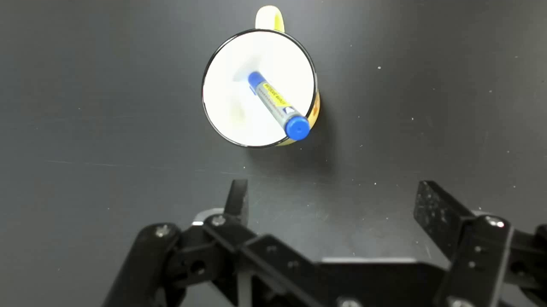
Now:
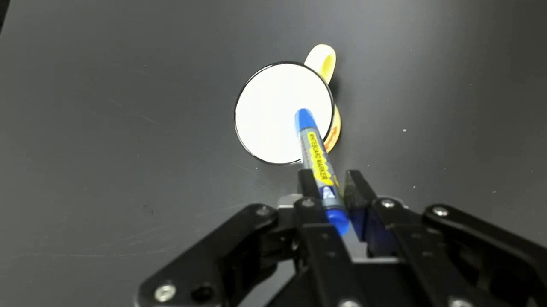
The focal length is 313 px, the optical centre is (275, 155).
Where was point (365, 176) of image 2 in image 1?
[361, 129]
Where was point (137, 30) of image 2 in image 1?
[56, 76]
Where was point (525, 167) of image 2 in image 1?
[509, 56]
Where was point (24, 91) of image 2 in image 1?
out of view
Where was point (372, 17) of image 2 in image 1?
out of view
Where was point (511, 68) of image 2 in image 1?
out of view
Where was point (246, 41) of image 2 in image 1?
[182, 42]
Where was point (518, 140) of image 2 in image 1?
[491, 34]
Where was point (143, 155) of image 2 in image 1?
[115, 206]
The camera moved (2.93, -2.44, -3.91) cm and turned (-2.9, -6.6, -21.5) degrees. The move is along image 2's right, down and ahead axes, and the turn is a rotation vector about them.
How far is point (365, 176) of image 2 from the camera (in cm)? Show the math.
Same point in image 1: (361, 129)
Lens distortion: small
Without the rotation = (361, 129) rotated by (2.9, 6.6, 21.5) degrees = (408, 154)
Disparity in x = 408 - 365 = 43 px
Pixels from centre = 408 - 275 = 133 px
Depth = (focal length · move right - pixels from centre · move ahead) / disparity = (313 · 2.93 - 133 · (-3.91)) / 43 = (917.09 - (-520.03)) / 43 = 1437.12 / 43 = 33.4 cm
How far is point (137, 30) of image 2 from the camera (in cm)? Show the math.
Same point in image 1: (56, 76)
Lens distortion: small
Without the rotation = (56, 76) rotated by (2.9, 6.6, 21.5) degrees = (145, -1)
Disparity in y = -1 - 30 = -31 px
Pixels from centre = -1 - 155 = -156 px
Depth = (focal length · move down - pixels from centre · move ahead) / disparity = (313 · (-2.44) - (-156) · (-3.91)) / (-31) = (-763.72 - 609.96) / (-31) = -1373.68 / (-31) = 44.3 cm
